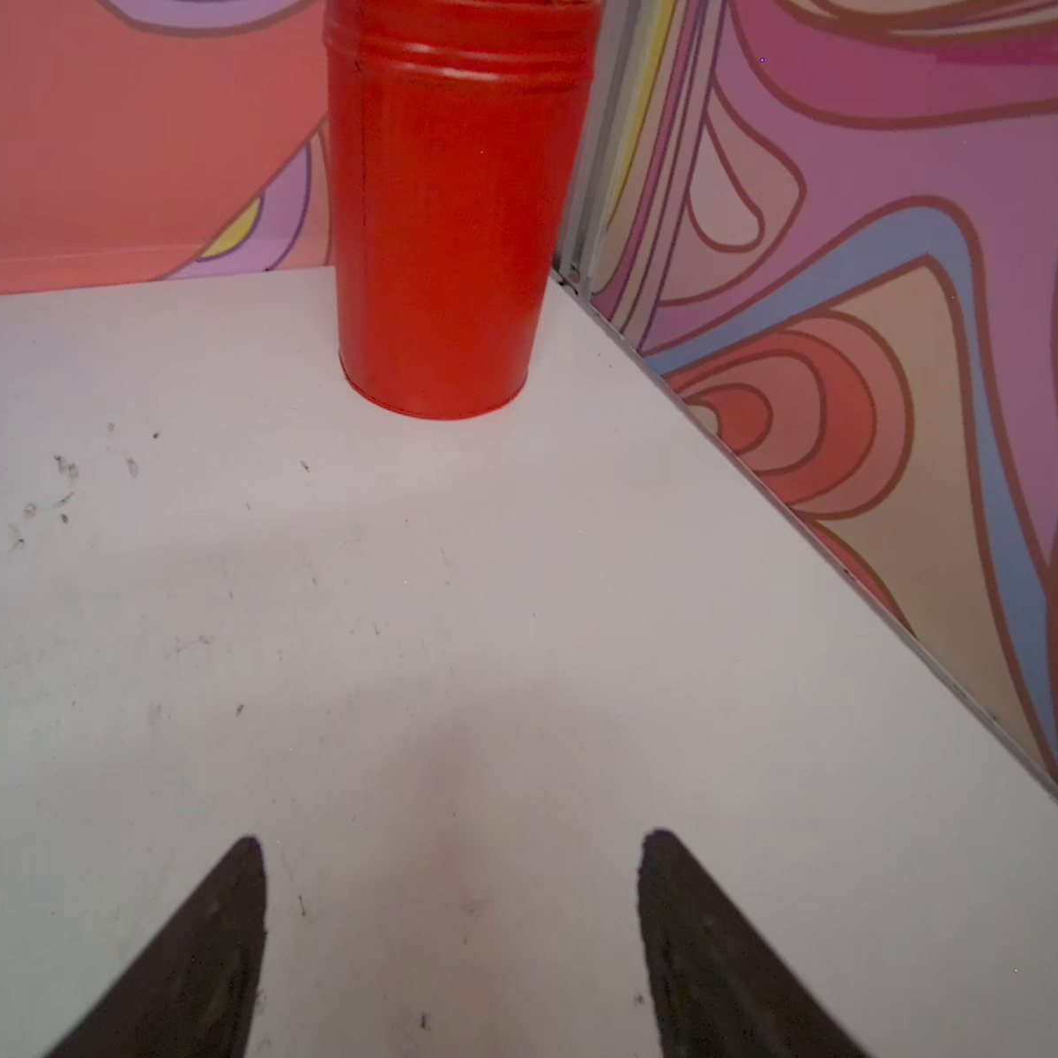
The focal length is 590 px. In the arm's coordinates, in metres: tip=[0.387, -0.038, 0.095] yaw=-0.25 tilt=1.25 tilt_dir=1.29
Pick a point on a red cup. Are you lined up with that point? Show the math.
Red cup: pixel (461, 82)
Where the gripper would land if lowered straight down: (431, 983)
Gap right in the image ≈ -0.008 m, after correcting for the viewing angle (in raw pixels, the point is right of the landing spot)
Gap up in the image ≈ 0.231 m
Image right, in the arm's axes = (cos(yaw), sin(yaw)) = (cos(-0.25), sin(-0.25)) = (0.969, -0.247)
Image up, in the arm's axes = (-sin(yaw), cos(yaw)) = (0.247, 0.969)
Move = gap right × image right + gap up × image up = -0.008 × (0.969, -0.247) + 0.231 × (0.247, 0.969) = (0.049, 0.226) m
Goal = tip + move = (0.387, -0.038) + (0.049, 0.226) = (0.436, 0.188) m
Length of the move = √(0.049² + 0.226²) = 0.231 m
Lined up (within 0.02 m)? 0.231 ≥ 0.02, so no
